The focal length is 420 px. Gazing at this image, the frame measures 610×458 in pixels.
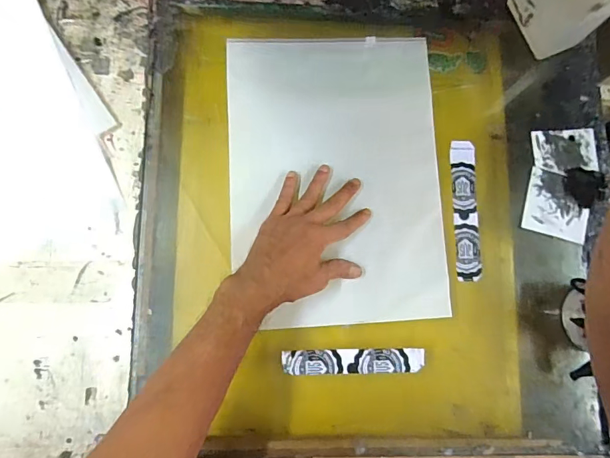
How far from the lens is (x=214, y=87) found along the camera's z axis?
1.794 ft

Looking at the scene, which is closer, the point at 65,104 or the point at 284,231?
the point at 284,231

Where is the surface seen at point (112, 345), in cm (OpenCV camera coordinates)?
(-20.8, 12.6, 46.6)

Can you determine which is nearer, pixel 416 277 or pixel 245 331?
pixel 245 331

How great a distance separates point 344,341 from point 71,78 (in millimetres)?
445

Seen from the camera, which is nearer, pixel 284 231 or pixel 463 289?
pixel 284 231

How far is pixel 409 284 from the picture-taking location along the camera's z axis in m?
0.487

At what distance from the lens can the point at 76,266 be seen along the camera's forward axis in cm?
47.9

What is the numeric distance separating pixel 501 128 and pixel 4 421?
2.215 feet

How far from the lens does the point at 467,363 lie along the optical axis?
510 millimetres

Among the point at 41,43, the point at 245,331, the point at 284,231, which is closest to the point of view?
the point at 245,331

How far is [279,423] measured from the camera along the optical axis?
0.506m

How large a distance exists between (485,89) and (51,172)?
558 mm

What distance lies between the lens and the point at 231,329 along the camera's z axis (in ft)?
1.247

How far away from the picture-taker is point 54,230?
0.480 m

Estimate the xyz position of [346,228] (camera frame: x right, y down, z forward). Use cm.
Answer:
(4.6, 0.0, 46.1)

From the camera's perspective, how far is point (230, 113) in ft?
1.656

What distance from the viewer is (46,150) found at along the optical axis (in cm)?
49.1

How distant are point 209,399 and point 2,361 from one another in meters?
0.260

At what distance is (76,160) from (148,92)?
0.114 m

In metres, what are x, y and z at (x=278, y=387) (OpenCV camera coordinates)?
(-0.032, 0.194, 0.518)

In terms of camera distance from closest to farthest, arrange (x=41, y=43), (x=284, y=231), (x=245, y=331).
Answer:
(x=245, y=331), (x=284, y=231), (x=41, y=43)

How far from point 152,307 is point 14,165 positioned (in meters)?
0.223
